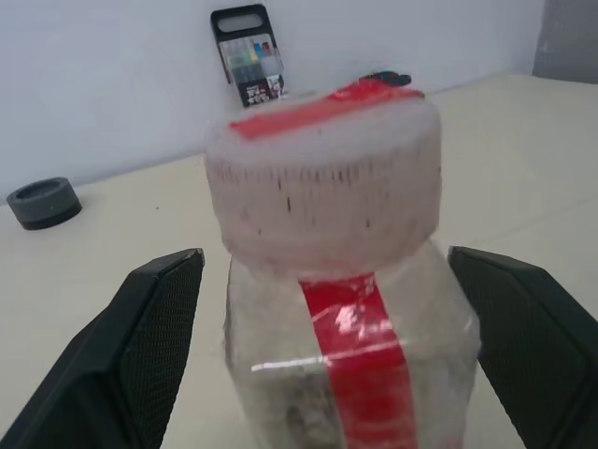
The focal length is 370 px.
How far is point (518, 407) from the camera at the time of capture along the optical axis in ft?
0.237

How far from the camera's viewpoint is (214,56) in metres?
0.535

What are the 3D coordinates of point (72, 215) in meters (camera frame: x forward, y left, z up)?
(0.438, 0.271, 0.012)

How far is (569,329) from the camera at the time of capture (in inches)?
2.38

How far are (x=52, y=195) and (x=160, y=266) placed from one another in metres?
0.424

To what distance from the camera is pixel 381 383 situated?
0.067 m

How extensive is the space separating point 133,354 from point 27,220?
0.455m

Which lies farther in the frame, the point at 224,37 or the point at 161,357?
the point at 224,37

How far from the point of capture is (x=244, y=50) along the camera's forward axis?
1.642 feet

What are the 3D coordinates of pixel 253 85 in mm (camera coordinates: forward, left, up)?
(505, 61, 192)

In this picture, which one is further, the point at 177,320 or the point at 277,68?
the point at 277,68

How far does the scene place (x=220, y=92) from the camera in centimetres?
55.7

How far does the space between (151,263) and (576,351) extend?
0.083 meters

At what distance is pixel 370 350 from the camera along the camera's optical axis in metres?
0.066

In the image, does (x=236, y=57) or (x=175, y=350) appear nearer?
(x=175, y=350)

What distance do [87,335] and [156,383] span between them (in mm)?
16

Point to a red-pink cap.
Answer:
(322,169)

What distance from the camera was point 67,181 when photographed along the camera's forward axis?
0.441 meters
